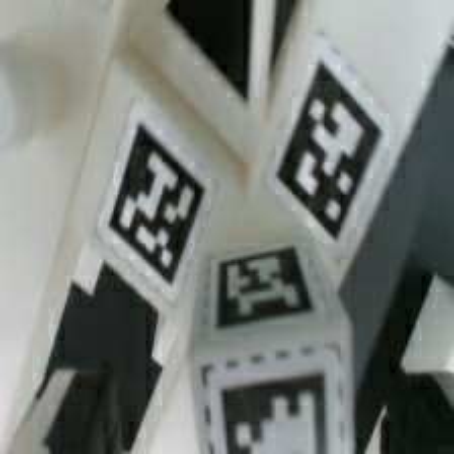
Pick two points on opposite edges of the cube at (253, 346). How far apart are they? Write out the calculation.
Physical size: about 3.1 cm
Edges: (193, 346), (349, 346)
Apparent size = 349 - 193 = 156 px
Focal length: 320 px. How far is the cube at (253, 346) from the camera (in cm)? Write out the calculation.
Distance = focal length * physical size / apparent size = 320 * 3.1 / 156 = 6.4 cm
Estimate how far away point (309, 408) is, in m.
0.065
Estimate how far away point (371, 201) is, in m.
0.093
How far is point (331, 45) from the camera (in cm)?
8.9
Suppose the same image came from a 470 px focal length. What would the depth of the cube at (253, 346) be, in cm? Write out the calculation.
Distance = focal length * physical size / apparent size = 470 * 3.1 / 156 = 9.3 cm
